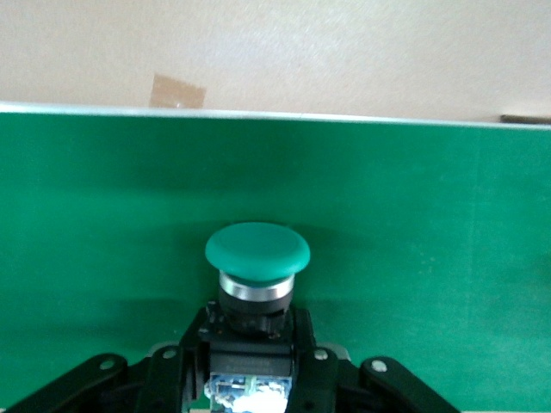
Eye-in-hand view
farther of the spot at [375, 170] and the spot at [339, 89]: spot at [339, 89]
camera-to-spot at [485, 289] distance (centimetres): 15.2
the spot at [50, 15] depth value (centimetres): 17.3
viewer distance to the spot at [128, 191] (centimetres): 13.1
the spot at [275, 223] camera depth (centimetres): 13.7
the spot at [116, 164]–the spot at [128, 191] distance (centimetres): 1.1
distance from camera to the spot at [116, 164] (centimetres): 12.8
